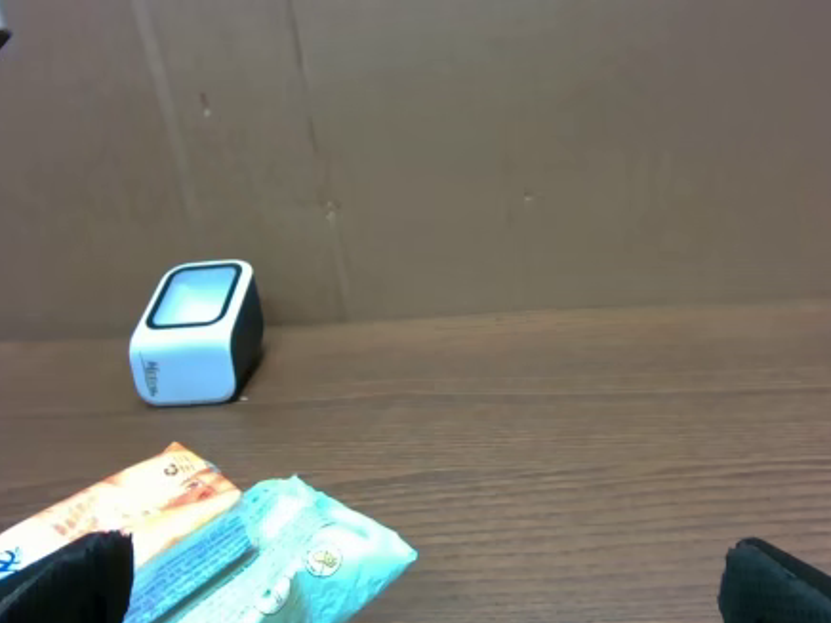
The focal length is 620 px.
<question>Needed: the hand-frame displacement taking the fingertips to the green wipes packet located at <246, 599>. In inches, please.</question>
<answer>left 2.2 inches, down 3.1 inches and forward 2.6 inches</answer>
